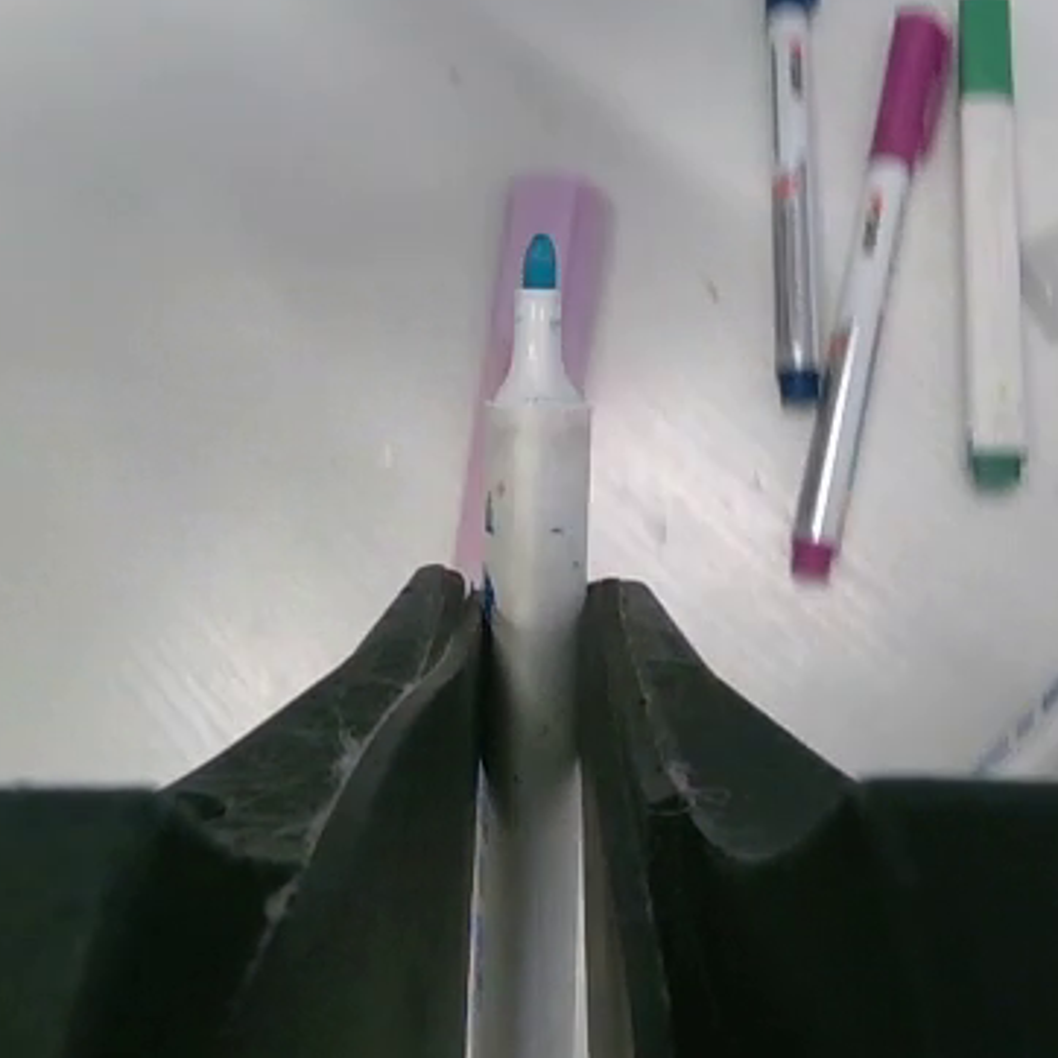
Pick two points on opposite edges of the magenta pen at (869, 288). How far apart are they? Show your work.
Real span ~ 14.1 cm
Opposite edges: (810, 578), (928, 8)
Span in pixels = sqrt((928 - 810)**2 + (578 - 8)**2) = 582 px
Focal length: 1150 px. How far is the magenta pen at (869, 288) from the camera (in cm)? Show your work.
Distance = focal length * real span / span in pixels = 1150 * 14.1 / 582 = 27.9 cm
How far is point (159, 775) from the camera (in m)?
0.27
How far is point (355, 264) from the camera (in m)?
0.29
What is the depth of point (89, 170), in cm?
31.3
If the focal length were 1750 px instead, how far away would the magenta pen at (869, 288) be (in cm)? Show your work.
Distance = focal length * real span / span in pixels = 1750 * 14.1 / 582 = 42.4 cm
